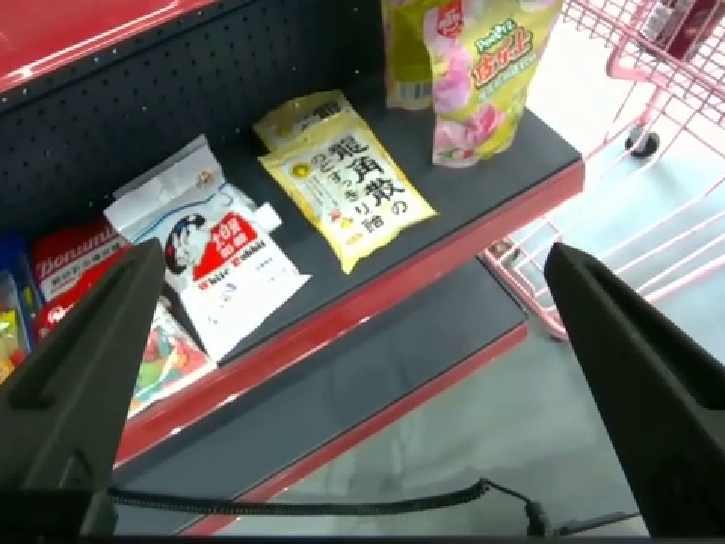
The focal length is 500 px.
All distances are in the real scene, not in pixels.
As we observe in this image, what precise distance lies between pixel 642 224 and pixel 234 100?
3.110 feet

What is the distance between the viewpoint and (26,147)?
0.528m

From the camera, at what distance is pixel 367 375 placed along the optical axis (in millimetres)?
922

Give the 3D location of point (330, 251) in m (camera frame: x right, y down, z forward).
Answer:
(-0.038, -0.022, 0.587)

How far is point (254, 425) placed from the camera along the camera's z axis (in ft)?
2.884

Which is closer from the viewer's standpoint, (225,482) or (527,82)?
(527,82)

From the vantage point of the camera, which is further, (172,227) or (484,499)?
(484,499)

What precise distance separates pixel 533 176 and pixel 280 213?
1.049ft

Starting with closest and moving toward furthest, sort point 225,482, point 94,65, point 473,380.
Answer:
point 94,65 < point 225,482 < point 473,380

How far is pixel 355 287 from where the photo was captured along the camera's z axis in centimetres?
57.1

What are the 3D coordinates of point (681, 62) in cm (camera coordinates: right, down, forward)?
(34.0, -22.4, 57.0)

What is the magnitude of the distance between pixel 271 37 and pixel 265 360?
387 mm

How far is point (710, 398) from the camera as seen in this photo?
0.293ft

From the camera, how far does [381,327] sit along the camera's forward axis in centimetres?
96.4

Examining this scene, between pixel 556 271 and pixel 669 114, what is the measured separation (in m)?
1.329

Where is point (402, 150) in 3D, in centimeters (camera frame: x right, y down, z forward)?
(5.2, -15.7, 66.1)

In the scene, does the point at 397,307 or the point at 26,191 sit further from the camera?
the point at 397,307

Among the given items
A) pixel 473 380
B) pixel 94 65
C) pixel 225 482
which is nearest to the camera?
pixel 94 65

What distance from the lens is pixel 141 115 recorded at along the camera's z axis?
1.908ft

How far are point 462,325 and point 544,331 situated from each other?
0.692 ft

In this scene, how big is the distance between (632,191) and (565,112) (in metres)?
0.270

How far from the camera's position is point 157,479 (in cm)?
83.6

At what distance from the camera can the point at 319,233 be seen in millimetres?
596
